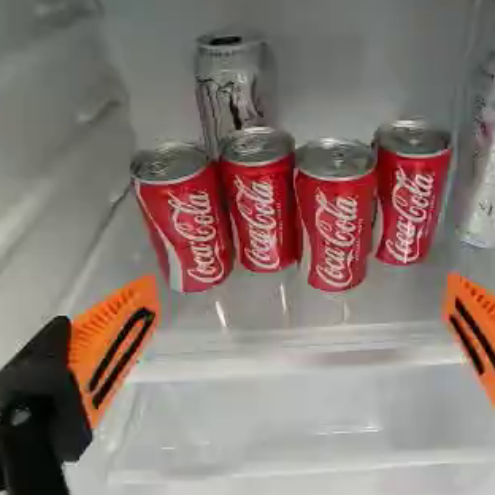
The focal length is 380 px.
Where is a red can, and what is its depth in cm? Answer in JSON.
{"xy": [175, 175], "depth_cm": 23.6}
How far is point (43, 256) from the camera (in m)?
0.271
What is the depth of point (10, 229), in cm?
23.9
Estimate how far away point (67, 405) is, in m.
0.114
